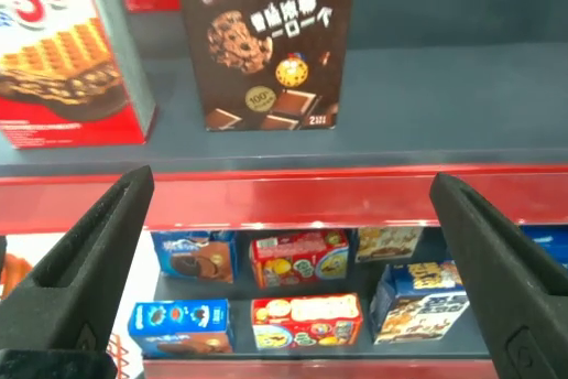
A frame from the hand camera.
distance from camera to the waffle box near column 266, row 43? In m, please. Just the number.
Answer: 0.200
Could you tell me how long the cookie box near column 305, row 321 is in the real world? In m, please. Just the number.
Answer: 0.149
